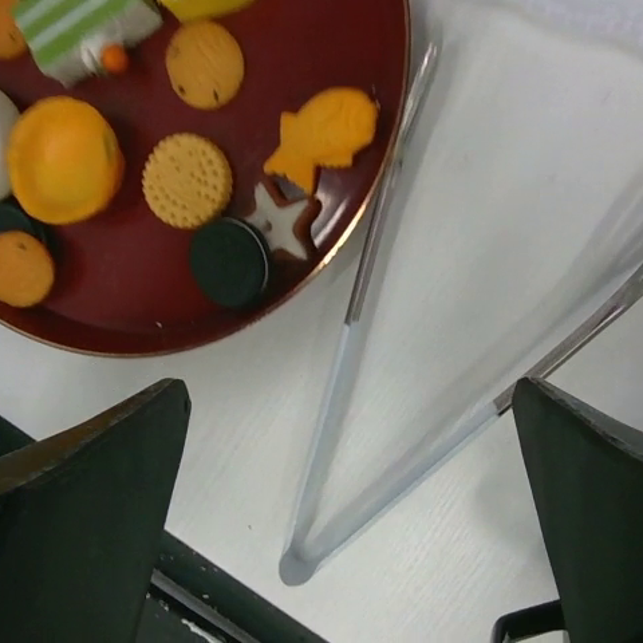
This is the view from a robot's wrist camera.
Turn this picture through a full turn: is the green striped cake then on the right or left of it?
Left
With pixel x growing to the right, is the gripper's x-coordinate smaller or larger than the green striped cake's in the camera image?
Larger
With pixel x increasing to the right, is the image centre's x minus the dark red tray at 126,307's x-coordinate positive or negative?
Positive
